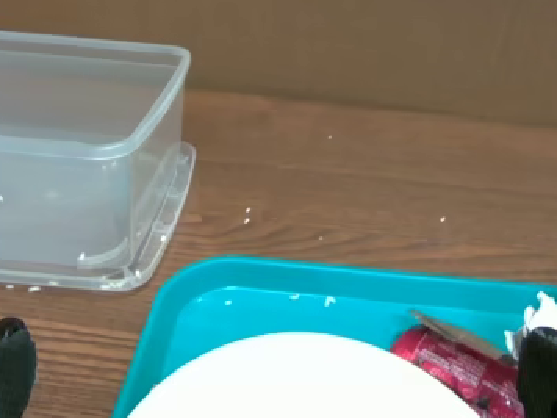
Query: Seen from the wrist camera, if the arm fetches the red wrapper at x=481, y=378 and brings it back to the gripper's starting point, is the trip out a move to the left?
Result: no
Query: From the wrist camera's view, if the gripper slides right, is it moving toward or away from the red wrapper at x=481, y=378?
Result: toward
